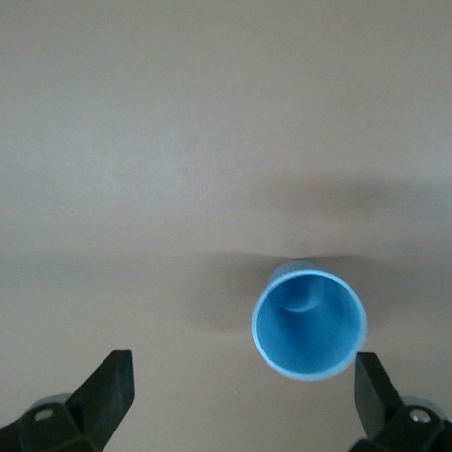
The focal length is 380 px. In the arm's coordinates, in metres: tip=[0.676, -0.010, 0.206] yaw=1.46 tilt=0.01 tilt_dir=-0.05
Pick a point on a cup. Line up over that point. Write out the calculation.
Cup: pixel (308, 319)
Going straight down, the gripper lands at: (257, 274)
Offset right in the picture ≈ 0.049 m
Offset up in the picture ≈ -0.041 m
Picture right, in the arm's axes = (cos(yaw), sin(yaw)) = (cos(1.46), sin(1.46)) = (0.111, 0.994)
Picture up, in the arm's axes = (-sin(yaw), cos(yaw)) = (-0.994, 0.111)
Move = offset right × picture right + offset up × picture up = 0.049 × (0.111, 0.994) + (-0.041) × (-0.994, 0.111) = (0.046, 0.044) m
Goal = tip + move = (0.676, -0.010) + (0.046, 0.044) = (0.722, 0.034) m
Length of the move = √(0.046² + 0.044²) = 0.064 m
Already lined up (within 0.02 m)? 0.064 ≥ 0.02, so no
